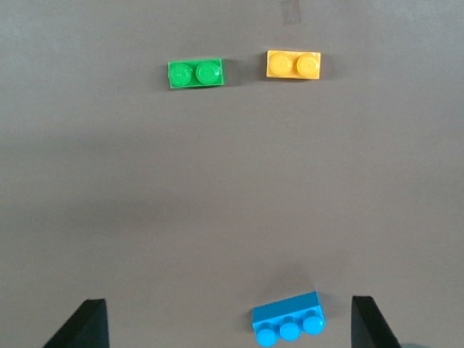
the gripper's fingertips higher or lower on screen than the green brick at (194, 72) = lower
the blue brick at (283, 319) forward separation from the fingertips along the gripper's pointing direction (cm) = 36
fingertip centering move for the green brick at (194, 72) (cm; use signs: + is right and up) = -6, +12
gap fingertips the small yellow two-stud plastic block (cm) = 35
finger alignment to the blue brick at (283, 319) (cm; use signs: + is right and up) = +4, -19
